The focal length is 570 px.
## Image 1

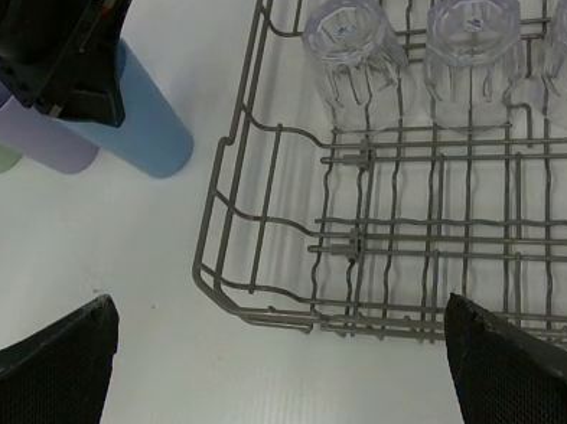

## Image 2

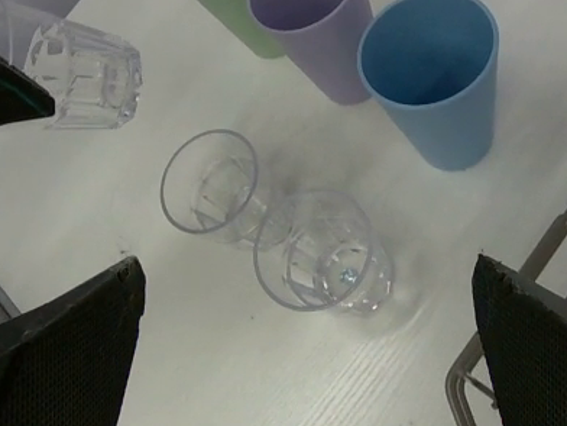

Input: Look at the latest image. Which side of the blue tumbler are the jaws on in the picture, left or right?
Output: Left.
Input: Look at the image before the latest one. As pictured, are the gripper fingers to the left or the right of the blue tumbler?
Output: Right.
